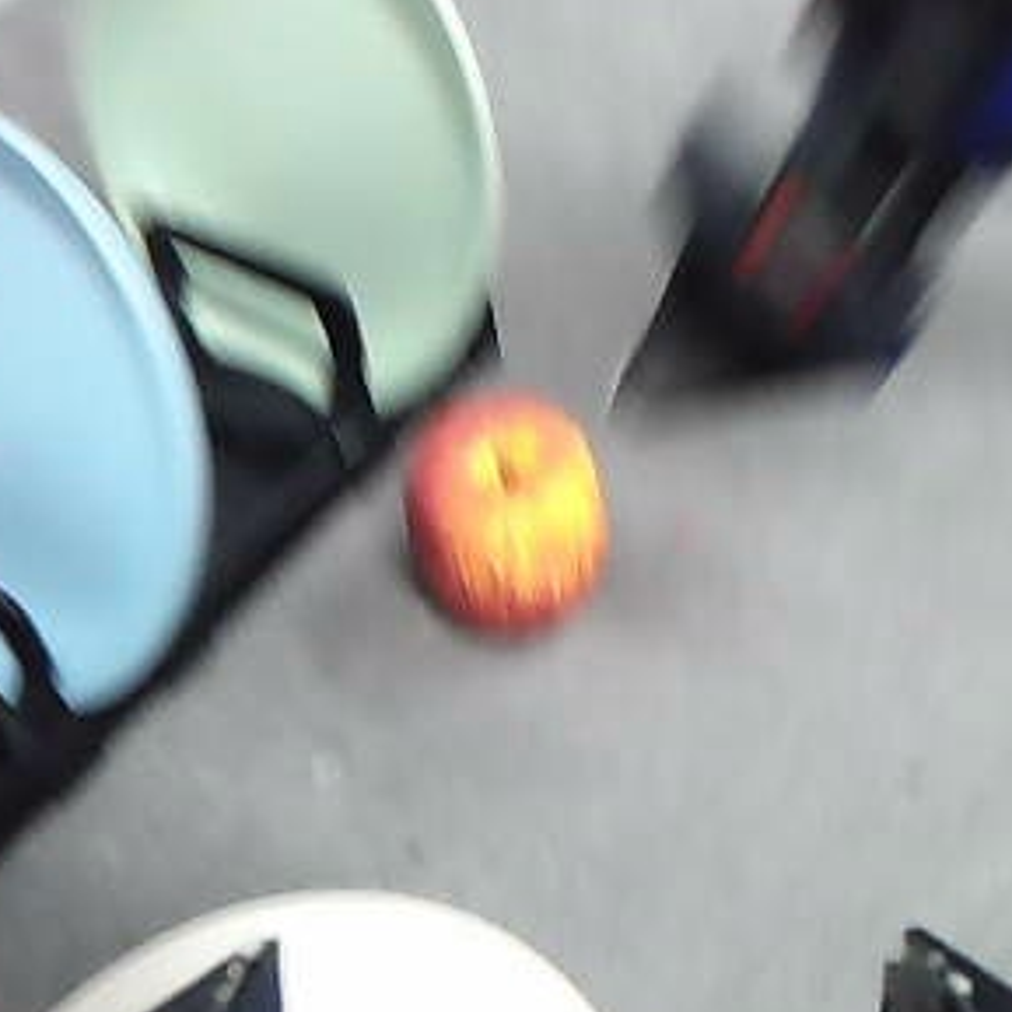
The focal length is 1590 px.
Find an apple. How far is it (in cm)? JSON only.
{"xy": [506, 488], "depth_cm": 53.5}
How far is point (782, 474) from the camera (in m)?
0.62
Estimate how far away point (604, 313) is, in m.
0.68
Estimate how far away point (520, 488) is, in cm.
53.4
